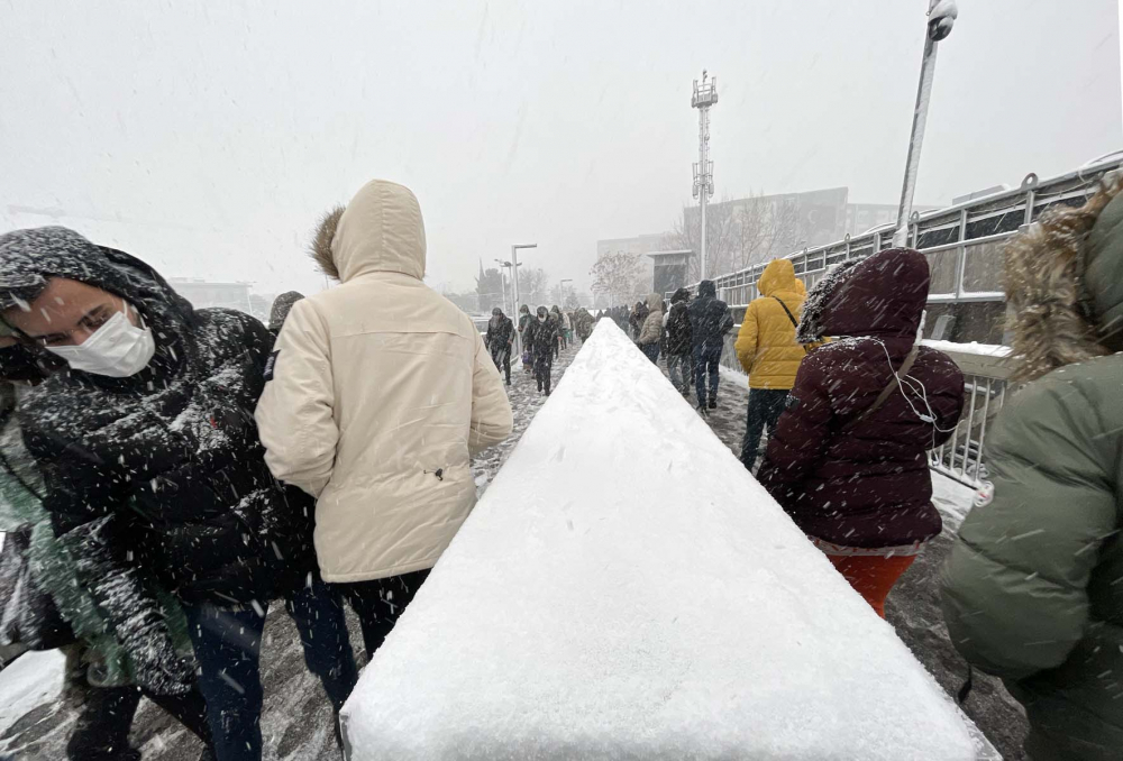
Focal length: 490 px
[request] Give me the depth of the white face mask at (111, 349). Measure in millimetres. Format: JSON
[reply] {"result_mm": 685}
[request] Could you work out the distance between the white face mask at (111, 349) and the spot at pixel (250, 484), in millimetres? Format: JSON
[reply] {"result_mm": 261}
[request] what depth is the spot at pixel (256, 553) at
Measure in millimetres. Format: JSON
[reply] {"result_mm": 767}
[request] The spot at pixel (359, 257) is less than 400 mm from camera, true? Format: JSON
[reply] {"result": false}
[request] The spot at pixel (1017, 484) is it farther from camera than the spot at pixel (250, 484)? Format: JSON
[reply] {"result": false}
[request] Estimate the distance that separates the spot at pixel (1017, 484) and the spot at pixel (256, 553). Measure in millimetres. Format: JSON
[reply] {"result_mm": 1018}
